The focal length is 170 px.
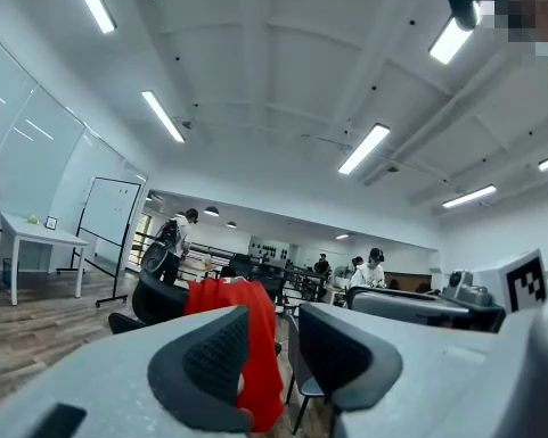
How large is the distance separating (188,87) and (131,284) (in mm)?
4149

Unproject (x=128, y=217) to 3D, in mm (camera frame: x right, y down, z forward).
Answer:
(-2037, -24, 1985)

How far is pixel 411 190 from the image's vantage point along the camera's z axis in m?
4.026

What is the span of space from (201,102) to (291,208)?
3034mm

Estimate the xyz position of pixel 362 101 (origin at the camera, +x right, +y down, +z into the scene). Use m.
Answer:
(1.424, -1.896, 2.284)

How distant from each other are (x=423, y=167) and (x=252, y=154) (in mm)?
4088

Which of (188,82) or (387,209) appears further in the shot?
(387,209)

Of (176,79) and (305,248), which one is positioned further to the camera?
(305,248)

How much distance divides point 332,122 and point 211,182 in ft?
9.835

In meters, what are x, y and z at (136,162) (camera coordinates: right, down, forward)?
(-3.141, -1.316, 3.216)

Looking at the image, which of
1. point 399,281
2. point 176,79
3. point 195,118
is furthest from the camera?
point 399,281

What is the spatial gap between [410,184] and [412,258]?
2.720m

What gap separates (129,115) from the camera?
8.714 ft

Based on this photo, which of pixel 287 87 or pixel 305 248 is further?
pixel 305 248

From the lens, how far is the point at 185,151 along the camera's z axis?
4157mm

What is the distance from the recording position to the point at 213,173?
4086mm

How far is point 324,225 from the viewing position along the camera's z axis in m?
4.082

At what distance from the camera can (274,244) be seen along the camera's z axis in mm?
5563

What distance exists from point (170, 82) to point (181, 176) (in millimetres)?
2253

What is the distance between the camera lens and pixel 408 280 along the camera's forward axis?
4.712 metres

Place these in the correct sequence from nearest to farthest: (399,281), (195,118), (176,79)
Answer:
(176,79) → (195,118) → (399,281)

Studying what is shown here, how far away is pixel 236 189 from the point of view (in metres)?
4.048

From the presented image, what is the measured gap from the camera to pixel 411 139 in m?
2.360
